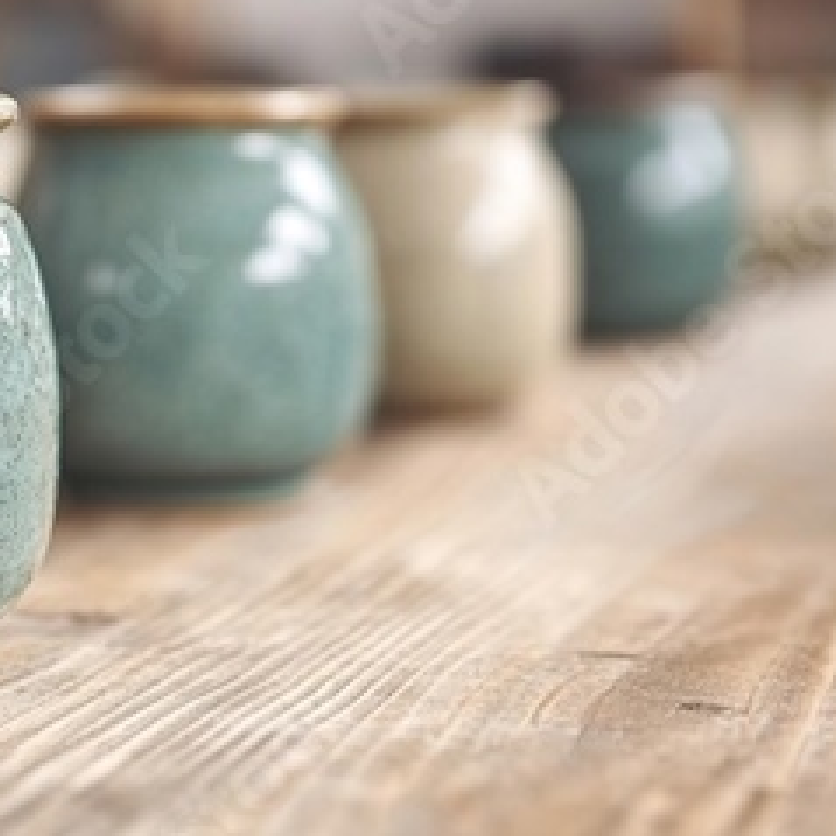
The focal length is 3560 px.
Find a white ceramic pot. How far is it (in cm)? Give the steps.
Position in the image: (466, 239)
Edges: (442, 89), (491, 400)
Span in pixels = √((491 − 442)² + (400 − 89)²) = 315 px
Real span ≈ 9.2 cm
Depth = focal length × real span ÷ span in pixels = 3560 × 9.2 ÷ 315 = 104.0 cm
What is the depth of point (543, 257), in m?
1.060
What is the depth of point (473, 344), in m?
1.036
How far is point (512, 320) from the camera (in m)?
1.049
